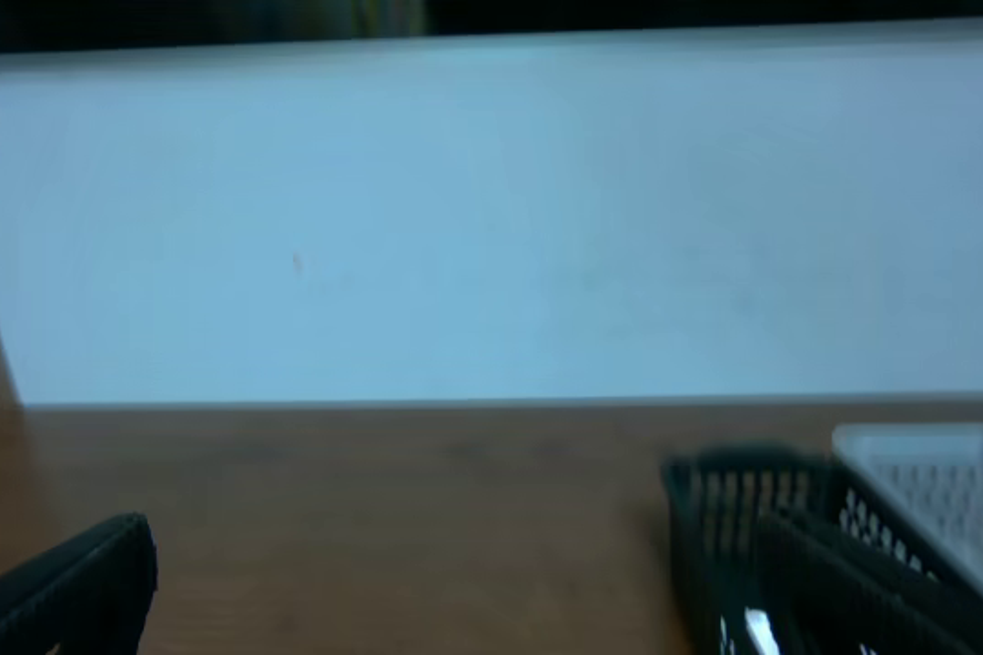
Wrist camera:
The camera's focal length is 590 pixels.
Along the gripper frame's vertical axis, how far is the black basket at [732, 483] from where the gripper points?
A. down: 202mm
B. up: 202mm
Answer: A. down: 202mm
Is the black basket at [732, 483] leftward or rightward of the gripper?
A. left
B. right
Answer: B. right
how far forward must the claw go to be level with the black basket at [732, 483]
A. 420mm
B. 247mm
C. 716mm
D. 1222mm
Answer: B. 247mm
